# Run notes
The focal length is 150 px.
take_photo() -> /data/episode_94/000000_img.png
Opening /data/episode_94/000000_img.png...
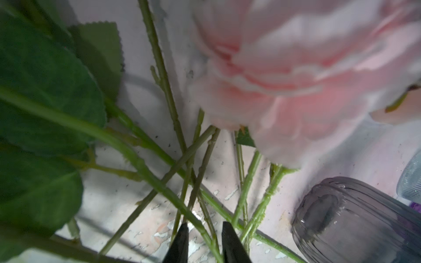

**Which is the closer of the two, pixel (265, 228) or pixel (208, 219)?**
pixel (208, 219)

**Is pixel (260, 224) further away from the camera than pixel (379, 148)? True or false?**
false

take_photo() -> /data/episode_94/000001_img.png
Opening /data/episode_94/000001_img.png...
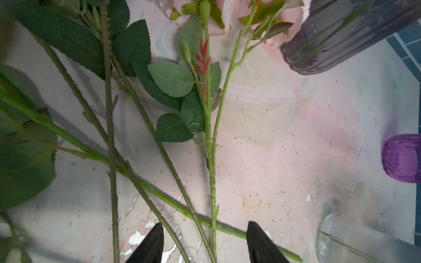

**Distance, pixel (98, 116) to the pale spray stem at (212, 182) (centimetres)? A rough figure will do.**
12

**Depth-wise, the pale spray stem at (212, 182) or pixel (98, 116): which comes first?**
pixel (98, 116)

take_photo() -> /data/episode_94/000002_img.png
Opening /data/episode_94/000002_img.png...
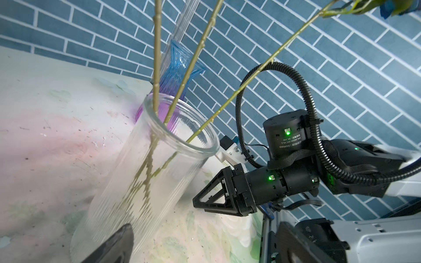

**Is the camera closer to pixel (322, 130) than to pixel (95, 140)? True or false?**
false

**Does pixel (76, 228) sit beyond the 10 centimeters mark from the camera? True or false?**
true

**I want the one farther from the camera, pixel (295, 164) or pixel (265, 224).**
pixel (265, 224)

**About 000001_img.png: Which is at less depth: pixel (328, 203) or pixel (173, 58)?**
pixel (173, 58)

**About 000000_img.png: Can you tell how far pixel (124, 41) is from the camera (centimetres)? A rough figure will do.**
7

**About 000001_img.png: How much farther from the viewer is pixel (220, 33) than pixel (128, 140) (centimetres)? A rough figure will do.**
2

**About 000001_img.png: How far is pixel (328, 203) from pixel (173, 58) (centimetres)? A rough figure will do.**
33

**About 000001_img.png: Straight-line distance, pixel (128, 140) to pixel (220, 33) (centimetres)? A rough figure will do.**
14

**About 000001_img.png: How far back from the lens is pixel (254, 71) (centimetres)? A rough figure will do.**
19

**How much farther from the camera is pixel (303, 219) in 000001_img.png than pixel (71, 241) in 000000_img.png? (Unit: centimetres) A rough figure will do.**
14

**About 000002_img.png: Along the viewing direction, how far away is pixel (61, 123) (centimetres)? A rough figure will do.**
28

